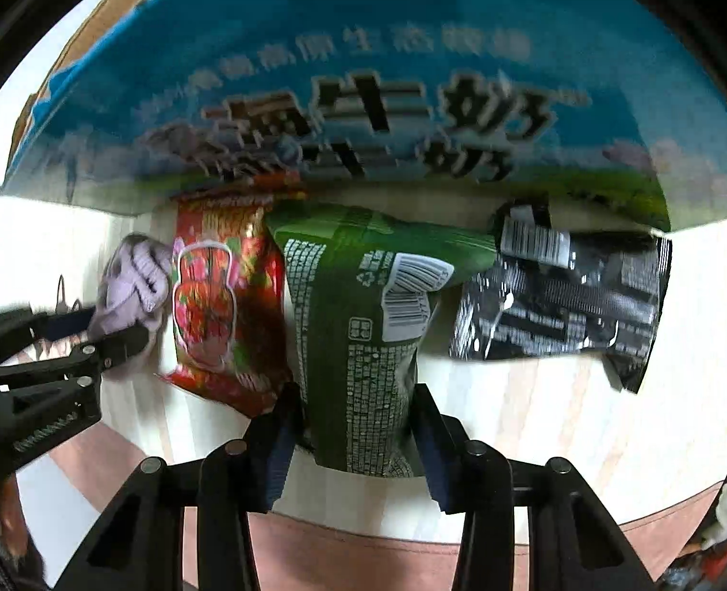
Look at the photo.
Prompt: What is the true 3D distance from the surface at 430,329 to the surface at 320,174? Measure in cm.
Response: About 8.1 cm apart.

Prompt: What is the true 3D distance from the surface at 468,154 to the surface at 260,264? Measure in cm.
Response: About 8.6 cm apart.

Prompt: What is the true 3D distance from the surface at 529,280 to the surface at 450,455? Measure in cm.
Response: About 7.8 cm apart.

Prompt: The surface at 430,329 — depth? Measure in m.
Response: Looks like 0.125 m.

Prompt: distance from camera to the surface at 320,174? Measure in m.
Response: 0.114 m or so.

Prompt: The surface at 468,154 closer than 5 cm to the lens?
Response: nope

